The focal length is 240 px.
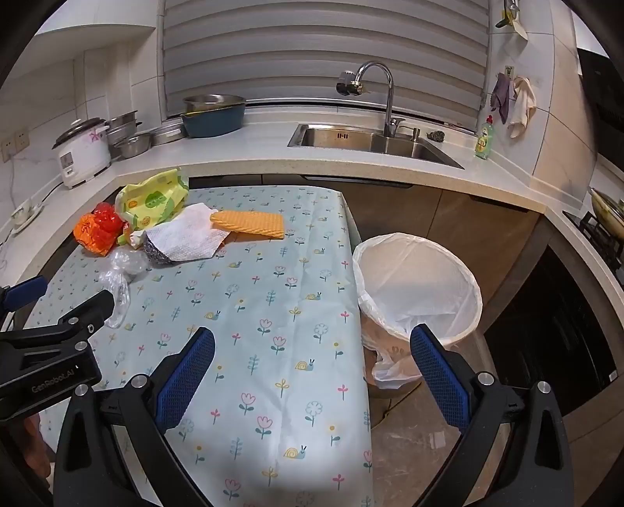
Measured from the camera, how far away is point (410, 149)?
91.6cm

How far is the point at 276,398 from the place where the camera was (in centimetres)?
21.6

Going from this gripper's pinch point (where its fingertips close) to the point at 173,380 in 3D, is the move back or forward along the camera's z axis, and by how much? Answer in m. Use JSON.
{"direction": "back", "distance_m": 0.062}

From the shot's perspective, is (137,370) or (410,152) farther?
(410,152)

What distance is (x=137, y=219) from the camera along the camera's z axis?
34.2 cm

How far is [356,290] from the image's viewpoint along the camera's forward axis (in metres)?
0.34

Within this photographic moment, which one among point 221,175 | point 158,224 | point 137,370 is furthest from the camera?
point 221,175

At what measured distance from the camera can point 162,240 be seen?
337 mm

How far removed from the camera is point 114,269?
0.29 m

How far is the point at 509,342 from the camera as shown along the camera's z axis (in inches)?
30.22

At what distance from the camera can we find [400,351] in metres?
0.32

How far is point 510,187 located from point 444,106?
0.62 meters

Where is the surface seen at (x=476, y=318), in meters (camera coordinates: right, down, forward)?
(0.263, 0.091, 0.319)

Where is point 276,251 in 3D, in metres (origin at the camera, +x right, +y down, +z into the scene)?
(-0.060, -0.018, 0.389)

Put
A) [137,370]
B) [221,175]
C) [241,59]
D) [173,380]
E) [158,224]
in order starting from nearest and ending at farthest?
[173,380]
[137,370]
[158,224]
[221,175]
[241,59]

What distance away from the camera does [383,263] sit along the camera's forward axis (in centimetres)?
49.4

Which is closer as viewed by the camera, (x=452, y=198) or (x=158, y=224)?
(x=158, y=224)

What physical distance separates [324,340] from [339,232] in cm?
21.9

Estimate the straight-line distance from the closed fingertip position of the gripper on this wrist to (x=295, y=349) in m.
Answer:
0.15

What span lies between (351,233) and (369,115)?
68.4cm

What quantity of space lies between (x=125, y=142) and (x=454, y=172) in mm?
1217

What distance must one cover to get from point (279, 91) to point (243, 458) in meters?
1.24

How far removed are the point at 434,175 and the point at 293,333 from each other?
1.800 feet

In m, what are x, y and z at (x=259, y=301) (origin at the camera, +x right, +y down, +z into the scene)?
(-0.071, 0.052, 0.311)

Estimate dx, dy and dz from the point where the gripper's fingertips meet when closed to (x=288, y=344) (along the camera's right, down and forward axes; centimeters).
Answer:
(-2.9, 5.7, 13.7)

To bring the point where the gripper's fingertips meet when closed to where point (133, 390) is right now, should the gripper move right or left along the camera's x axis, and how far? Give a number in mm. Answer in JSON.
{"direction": "left", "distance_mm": 63}
